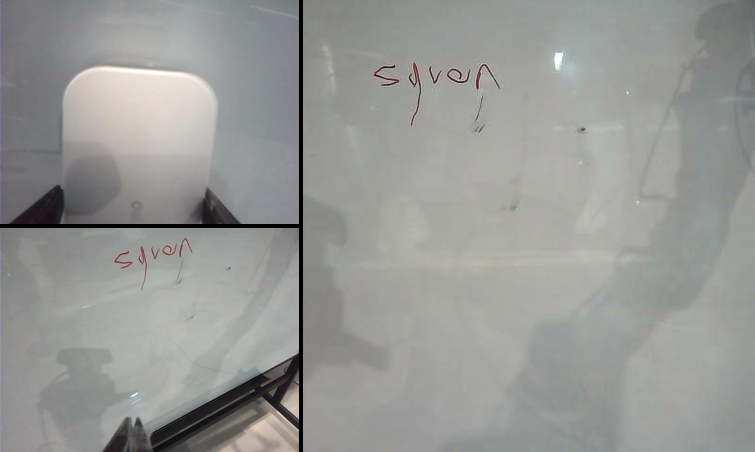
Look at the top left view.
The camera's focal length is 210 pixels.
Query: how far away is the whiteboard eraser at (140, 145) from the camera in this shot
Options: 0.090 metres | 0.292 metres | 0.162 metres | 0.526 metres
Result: 0.090 metres
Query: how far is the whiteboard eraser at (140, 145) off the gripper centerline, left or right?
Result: Right: 0.004 metres
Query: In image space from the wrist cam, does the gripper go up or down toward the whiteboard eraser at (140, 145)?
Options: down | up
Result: up
